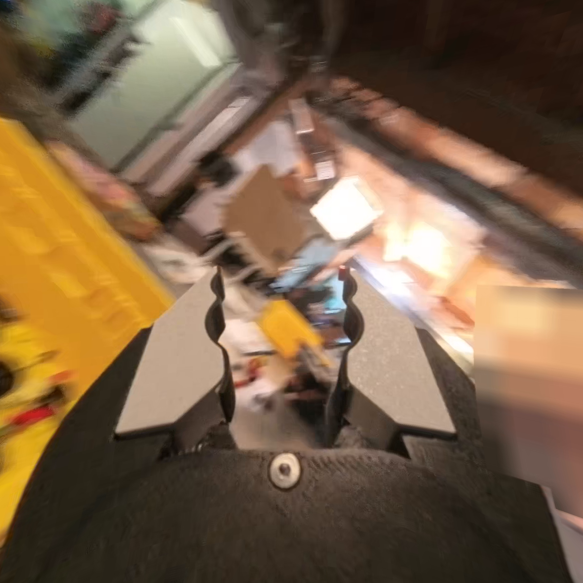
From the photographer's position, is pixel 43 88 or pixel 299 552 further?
pixel 43 88

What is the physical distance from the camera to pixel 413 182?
2.892 m

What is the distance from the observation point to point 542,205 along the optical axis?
2.729 m

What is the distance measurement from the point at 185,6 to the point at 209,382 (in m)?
5.471

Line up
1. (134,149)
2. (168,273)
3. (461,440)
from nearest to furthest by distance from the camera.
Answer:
1. (461,440)
2. (168,273)
3. (134,149)

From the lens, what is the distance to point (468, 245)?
13.196ft

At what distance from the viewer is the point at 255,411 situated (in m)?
0.430

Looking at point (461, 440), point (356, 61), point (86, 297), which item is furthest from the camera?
point (356, 61)

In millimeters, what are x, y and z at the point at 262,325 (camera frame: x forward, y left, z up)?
(862, 98, -116)

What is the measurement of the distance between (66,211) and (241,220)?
53.4 centimetres

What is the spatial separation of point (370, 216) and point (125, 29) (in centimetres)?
389.3

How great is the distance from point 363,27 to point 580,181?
97.62 inches

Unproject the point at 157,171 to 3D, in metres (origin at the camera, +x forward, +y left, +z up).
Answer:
(4.441, 2.324, 2.065)

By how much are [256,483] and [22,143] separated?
0.309 meters

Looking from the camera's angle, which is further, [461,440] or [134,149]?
[134,149]

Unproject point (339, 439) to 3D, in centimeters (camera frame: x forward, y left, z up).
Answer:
(53.7, -9.9, -31.0)

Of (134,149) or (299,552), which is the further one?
(134,149)

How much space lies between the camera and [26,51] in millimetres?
1841

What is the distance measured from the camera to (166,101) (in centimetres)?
370.9

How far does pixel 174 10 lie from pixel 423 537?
18.104 feet

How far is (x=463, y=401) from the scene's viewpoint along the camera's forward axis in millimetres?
68

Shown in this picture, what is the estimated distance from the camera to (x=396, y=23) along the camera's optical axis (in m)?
2.432

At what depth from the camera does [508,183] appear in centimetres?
257.7
